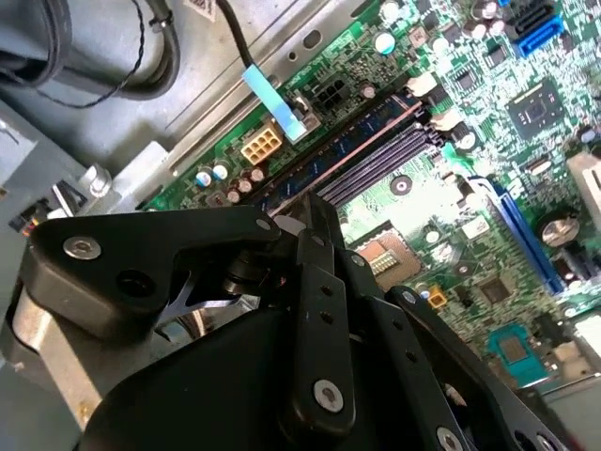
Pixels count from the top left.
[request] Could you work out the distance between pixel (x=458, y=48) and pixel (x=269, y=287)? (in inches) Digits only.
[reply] 5.4
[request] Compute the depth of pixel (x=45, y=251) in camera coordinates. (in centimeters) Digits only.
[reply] 6.4
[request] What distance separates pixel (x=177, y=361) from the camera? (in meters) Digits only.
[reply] 0.063
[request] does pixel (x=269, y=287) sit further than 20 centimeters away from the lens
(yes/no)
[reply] no
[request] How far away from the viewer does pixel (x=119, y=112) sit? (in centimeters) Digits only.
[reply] 19.6
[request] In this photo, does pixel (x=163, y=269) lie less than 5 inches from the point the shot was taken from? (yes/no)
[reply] yes
